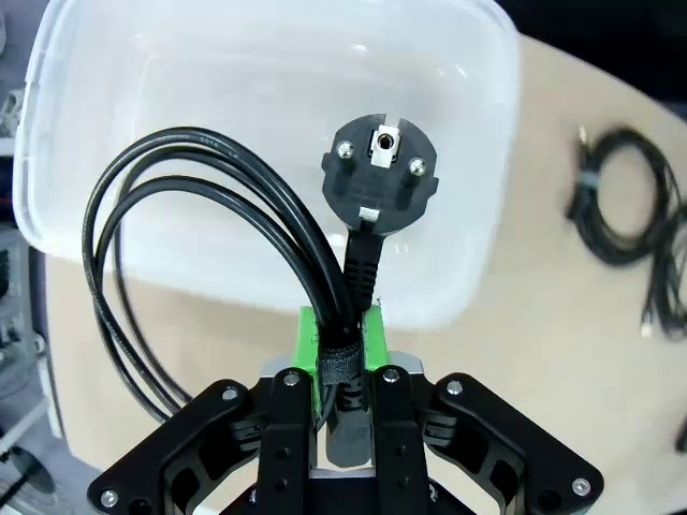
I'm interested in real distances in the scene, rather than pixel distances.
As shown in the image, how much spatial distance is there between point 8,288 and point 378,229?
161.7cm

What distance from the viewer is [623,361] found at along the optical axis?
36.0 centimetres

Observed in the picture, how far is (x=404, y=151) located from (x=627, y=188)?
32.9 centimetres

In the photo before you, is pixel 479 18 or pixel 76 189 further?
pixel 76 189

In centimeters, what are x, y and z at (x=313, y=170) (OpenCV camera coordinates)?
(-2.4, -7.6, 30.8)

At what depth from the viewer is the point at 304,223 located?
139 mm

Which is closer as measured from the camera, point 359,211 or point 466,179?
point 359,211

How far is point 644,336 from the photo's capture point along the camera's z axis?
353 mm

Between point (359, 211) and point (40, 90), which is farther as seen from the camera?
point (40, 90)

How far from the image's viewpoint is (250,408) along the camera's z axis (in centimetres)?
10.7

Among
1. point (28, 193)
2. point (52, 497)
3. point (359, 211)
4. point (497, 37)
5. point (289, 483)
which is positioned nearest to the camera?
point (289, 483)

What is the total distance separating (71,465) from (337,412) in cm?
197.1

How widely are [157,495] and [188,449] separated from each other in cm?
1.8

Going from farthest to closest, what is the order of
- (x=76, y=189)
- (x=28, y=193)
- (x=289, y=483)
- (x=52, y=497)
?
(x=52, y=497) > (x=76, y=189) > (x=28, y=193) > (x=289, y=483)

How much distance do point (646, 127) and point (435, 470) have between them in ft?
1.46

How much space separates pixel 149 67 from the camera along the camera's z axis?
28.6 centimetres

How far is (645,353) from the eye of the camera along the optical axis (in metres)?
0.36

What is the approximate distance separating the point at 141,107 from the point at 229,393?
29.8cm

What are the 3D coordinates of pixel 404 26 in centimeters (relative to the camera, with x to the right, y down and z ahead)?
(4.6, -17.7, 25.0)

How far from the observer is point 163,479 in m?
0.08

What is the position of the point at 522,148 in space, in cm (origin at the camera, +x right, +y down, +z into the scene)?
(16.1, -10.3, 31.4)

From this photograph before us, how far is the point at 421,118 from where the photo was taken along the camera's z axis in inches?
11.53

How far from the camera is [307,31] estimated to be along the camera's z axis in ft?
0.90
